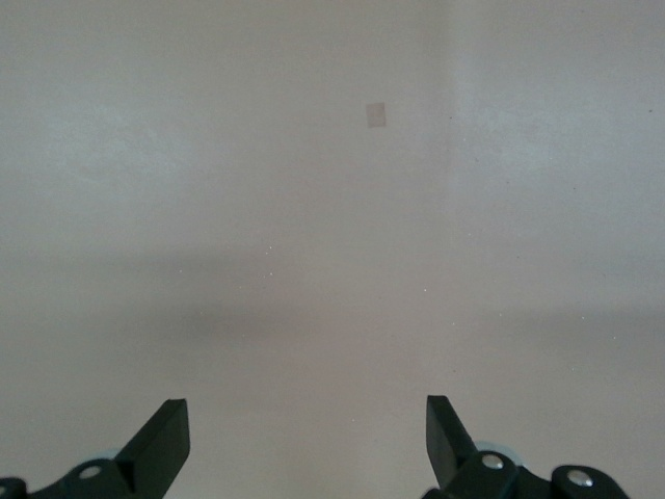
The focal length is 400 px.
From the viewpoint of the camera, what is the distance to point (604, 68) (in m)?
0.500

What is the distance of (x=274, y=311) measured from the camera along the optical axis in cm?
56.4

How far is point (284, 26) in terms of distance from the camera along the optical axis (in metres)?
0.505

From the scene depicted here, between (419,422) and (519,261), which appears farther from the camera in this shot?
(419,422)

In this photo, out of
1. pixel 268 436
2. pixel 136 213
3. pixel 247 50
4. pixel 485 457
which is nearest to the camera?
pixel 485 457

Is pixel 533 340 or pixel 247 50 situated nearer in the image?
pixel 247 50

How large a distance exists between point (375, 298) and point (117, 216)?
1.222 ft

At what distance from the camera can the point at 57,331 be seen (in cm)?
58.0

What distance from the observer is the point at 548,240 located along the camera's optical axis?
536 millimetres

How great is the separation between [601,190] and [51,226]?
746 mm

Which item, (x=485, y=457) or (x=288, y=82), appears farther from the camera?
(x=288, y=82)

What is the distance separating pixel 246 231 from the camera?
1.798 ft

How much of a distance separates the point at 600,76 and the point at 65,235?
2.423 ft

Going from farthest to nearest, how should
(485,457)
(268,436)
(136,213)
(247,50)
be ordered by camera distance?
(268,436) > (136,213) > (247,50) > (485,457)

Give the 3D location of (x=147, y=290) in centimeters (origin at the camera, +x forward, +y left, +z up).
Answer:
(56.6, 26.6, -5.2)

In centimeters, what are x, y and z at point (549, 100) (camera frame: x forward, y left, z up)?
(50.8, -27.2, 19.6)

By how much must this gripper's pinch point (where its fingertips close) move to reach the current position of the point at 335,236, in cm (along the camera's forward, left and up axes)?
(38.0, -0.9, 8.6)

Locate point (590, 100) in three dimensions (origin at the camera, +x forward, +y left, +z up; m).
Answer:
(0.507, -0.324, 0.195)

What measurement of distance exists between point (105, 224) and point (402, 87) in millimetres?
440

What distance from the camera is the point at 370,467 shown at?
23.48 inches

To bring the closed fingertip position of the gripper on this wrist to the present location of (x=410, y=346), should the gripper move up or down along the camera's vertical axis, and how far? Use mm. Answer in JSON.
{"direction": "down", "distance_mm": 68}

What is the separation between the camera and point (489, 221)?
534 millimetres

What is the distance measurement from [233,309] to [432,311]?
278 mm

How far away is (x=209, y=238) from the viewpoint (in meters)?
0.552

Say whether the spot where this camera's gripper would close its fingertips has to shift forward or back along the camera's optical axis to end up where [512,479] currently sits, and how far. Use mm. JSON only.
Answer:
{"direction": "back", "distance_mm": 66}

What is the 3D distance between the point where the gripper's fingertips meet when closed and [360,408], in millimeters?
450

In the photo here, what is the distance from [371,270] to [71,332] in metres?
0.443
